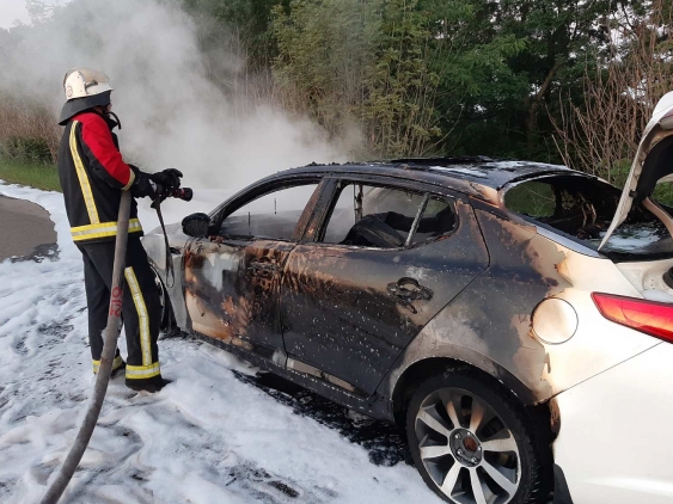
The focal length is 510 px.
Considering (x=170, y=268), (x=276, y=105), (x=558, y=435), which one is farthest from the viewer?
(x=276, y=105)

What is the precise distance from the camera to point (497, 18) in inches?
520

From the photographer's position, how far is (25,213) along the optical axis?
9.65 metres

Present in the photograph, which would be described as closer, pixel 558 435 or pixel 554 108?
pixel 558 435

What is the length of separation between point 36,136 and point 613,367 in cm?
1834

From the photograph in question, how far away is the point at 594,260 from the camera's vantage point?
1.85m

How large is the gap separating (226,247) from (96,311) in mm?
971

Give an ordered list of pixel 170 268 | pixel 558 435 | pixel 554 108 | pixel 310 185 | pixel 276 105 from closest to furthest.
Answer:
pixel 558 435 → pixel 310 185 → pixel 170 268 → pixel 276 105 → pixel 554 108

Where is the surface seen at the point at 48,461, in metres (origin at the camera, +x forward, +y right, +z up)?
(2.53, -1.42, -1.03)

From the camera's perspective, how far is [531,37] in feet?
43.0

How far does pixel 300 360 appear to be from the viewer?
279cm

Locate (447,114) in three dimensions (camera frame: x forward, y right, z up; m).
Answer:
(11.14, 2.42, 3.01)

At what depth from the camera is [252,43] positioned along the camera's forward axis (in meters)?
12.8

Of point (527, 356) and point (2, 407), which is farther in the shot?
point (2, 407)

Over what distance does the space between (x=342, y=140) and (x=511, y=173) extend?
6851mm

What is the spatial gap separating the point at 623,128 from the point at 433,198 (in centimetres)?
475

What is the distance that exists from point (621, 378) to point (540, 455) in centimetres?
43

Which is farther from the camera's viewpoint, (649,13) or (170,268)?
(649,13)

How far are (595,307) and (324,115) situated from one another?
791 cm

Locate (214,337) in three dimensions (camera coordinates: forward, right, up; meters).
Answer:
(3.39, -0.81, -0.57)

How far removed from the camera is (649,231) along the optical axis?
227 centimetres

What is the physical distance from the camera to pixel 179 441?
2694mm

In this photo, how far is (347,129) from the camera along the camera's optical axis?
29.6 feet
